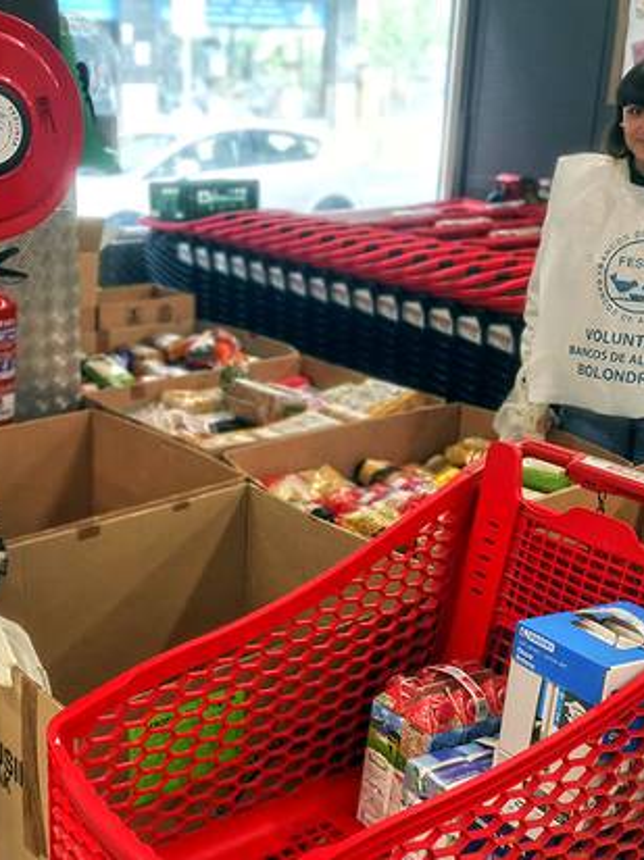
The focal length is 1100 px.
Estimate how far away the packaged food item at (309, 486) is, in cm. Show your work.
Endpoints: (274, 495), (347, 478)
True span ≈ 16.9 cm
Span in pixels = sqrt((347 - 274)^2 + (495 - 478)^2) = 75 px
Depth = focal length * true span / span in pixels = 1100 * 16.9 / 75 = 247.9 cm
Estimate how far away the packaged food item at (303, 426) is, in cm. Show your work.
Endpoints: (254, 432), (334, 417)
True span ≈ 19.6 cm
Span in pixels = sqrt((334 - 254)^2 + (432 - 417)^2) = 81 px
Depth = focal length * true span / span in pixels = 1100 * 19.6 / 81 = 266.2 cm
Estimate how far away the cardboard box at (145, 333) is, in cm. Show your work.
Endpoints: (95, 339), (192, 330)
True span ≈ 30.6 cm
Span in pixels = sqrt((192 - 95)^2 + (339 - 330)^2) = 97 px
Depth = focal length * true span / span in pixels = 1100 * 30.6 / 97 = 347.0 cm
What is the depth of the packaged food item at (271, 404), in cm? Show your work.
Endpoints: (226, 393), (307, 408)
True span ≈ 21.1 cm
Span in pixels = sqrt((307 - 226)^2 + (408 - 393)^2) = 82 px
Depth = focal length * true span / span in pixels = 1100 * 21.1 / 82 = 283.0 cm
